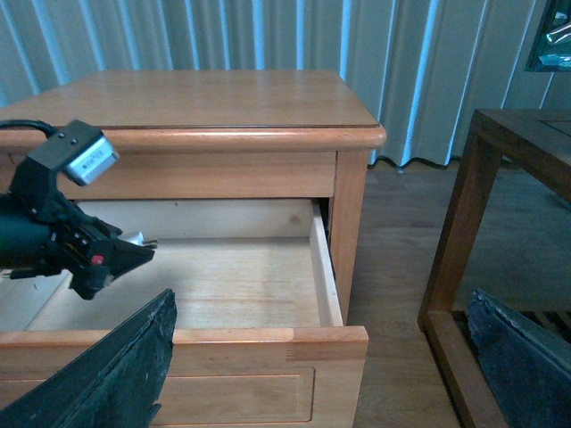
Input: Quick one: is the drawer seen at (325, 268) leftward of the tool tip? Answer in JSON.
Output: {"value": false}
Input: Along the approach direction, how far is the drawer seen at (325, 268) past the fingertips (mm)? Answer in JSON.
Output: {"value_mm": 228}
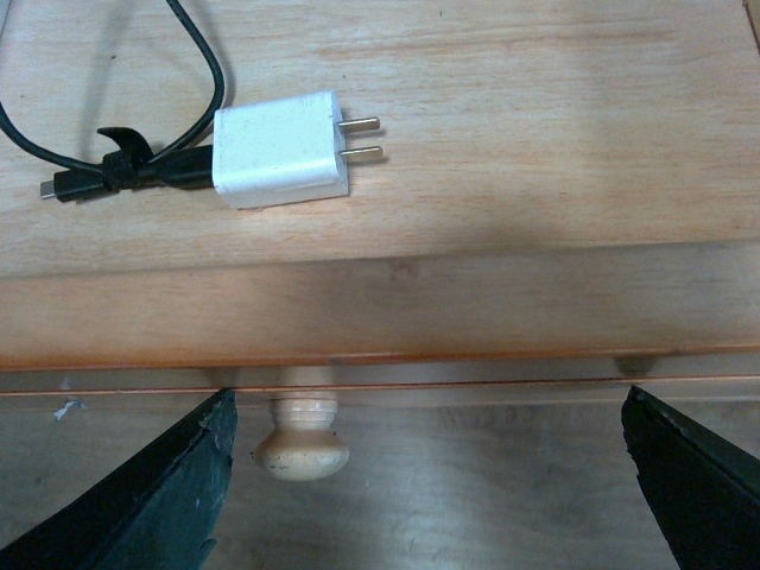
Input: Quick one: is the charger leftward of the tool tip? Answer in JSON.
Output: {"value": true}
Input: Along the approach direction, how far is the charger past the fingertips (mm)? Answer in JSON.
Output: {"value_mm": 71}
